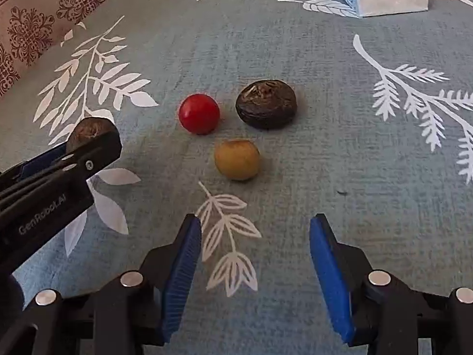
How much jaw opening does the red tomato require? Roughly is fine. -> 31mm
How wide is the small yellow fruit at (237, 160), so I know how far to open the claw? Roughly is fine. -> 29mm
Let me check the distance from the dark fruit at (266, 103) to the small yellow fruit at (237, 160). Roughly is fine. -> 47mm
